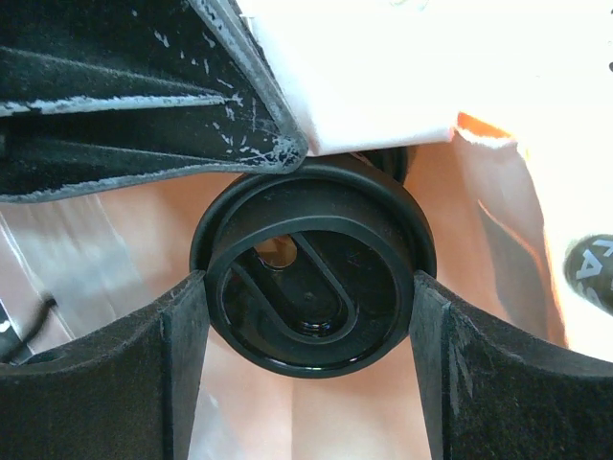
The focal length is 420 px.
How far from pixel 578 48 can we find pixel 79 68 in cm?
39.4

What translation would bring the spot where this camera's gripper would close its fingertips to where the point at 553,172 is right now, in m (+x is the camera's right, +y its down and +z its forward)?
(0.228, -0.071, 0.231)

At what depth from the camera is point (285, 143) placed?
4.52 inches

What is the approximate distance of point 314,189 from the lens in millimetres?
130

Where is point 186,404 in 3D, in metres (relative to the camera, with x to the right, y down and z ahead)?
(-0.033, 0.049, 0.115)

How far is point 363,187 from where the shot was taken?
130 millimetres

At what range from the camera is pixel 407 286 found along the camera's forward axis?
0.437ft

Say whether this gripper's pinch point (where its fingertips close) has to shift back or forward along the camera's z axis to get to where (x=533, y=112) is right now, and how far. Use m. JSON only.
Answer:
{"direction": "forward", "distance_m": 0.222}

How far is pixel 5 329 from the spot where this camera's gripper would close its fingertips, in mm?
367

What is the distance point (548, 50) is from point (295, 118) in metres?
0.322

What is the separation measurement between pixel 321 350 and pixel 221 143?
0.275 ft

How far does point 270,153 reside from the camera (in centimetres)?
11.5

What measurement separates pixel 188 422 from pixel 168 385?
0.079 ft

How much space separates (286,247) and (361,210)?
29 mm

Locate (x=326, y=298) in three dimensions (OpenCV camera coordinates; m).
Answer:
(0.007, 0.024, 0.144)

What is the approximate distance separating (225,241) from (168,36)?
6.4cm

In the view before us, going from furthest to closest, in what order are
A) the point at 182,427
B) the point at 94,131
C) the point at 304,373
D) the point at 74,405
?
the point at 304,373
the point at 182,427
the point at 94,131
the point at 74,405

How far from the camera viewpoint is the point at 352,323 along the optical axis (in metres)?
0.143

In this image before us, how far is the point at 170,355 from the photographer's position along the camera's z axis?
0.334ft

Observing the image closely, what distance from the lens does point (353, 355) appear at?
151mm

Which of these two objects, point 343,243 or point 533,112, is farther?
point 533,112

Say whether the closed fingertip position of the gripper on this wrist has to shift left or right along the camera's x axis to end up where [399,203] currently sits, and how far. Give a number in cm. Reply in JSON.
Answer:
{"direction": "right", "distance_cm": 2.8}

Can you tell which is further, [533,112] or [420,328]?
[533,112]

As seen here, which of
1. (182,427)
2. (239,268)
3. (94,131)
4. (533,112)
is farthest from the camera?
(533,112)

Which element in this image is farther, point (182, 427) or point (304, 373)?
point (304, 373)

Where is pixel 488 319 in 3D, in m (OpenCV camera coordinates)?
(0.043, 0.021, 0.097)

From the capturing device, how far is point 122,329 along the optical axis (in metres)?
0.092
